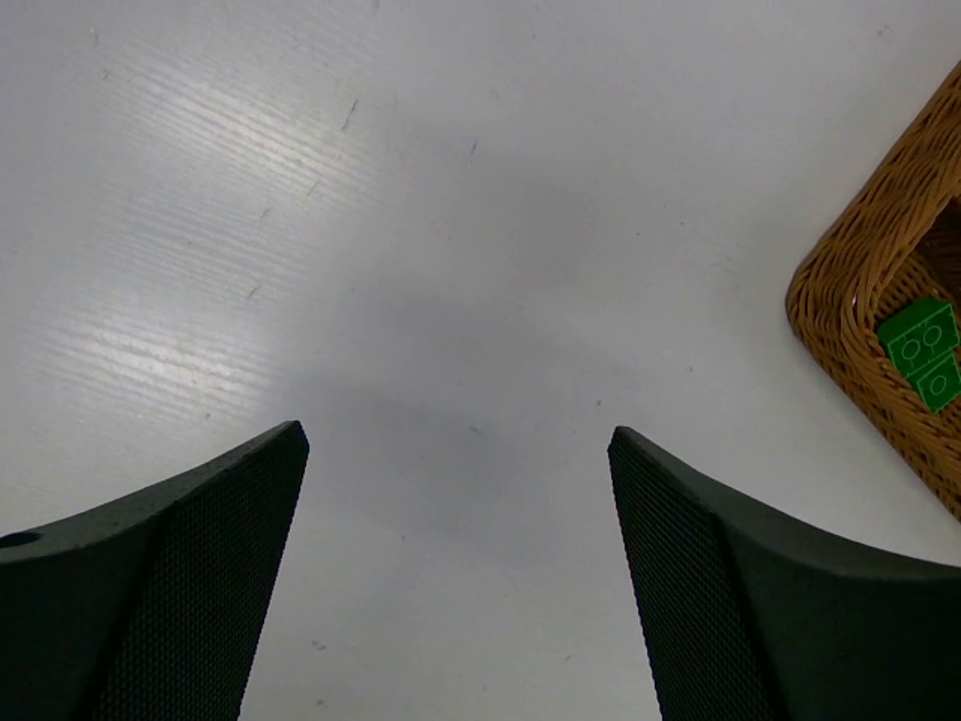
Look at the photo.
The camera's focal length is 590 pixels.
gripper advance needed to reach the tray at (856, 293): 14.7cm
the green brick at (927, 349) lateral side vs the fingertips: right
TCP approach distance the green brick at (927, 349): 15.8cm
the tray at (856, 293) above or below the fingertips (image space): above
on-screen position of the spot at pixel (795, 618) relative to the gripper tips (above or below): below
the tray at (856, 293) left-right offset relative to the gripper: right: 20.5cm
